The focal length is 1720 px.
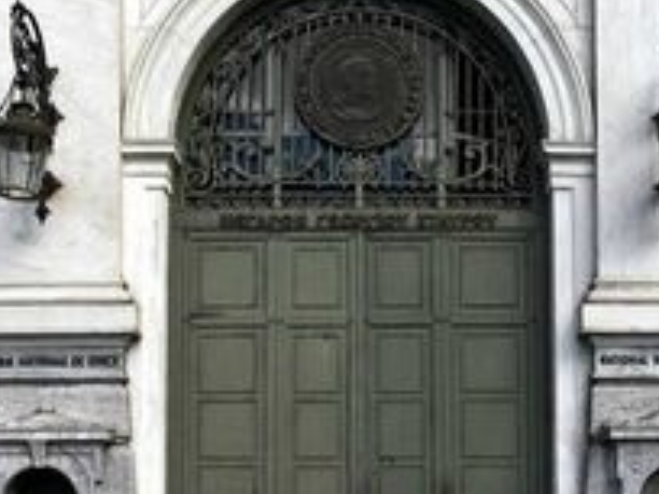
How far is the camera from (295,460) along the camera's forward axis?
14.7m

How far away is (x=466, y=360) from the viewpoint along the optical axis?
14.8 meters

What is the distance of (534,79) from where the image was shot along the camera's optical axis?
1480 centimetres

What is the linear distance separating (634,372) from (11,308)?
5.12m

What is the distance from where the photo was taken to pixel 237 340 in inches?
583

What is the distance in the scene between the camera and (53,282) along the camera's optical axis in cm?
1426

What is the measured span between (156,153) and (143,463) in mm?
2591

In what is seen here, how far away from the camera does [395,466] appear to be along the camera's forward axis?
48.1 ft

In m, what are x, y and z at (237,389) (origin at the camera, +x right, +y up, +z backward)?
(-0.79, -1.22, -14.76)

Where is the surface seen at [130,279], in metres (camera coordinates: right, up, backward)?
(-1.66, -0.27, -14.47)

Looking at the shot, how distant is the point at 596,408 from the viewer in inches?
554

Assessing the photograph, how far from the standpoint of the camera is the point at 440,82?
15.3 m

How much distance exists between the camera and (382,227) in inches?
588

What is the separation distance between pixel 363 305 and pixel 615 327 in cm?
222

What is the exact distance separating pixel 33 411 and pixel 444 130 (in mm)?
4294

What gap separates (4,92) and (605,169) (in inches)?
200

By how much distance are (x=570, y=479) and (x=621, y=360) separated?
1.08 m

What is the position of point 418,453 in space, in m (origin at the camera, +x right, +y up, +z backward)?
(0.76, -1.77, -14.68)
